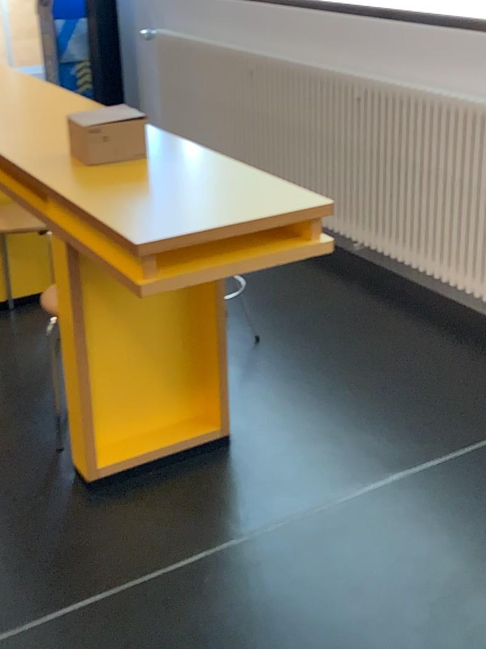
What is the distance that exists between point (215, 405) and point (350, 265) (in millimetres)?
1447

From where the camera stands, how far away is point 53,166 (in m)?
2.55

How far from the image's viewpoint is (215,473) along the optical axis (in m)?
2.78

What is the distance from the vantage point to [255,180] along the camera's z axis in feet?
7.57

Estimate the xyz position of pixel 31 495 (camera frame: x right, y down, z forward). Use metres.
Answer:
(-0.59, 0.48, 2.70)

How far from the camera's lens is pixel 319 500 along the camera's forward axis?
2649 millimetres

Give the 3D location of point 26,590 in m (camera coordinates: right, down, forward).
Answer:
(-0.52, 0.64, 2.34)

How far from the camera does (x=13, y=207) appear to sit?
3.69 meters

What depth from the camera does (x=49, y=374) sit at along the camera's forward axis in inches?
132

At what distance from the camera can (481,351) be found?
342 centimetres

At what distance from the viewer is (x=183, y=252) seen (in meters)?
2.06

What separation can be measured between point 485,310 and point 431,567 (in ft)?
4.97

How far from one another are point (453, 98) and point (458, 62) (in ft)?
0.46

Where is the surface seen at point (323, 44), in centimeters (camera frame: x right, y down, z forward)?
(36, -125, 418)

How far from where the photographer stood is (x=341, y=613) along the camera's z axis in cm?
225
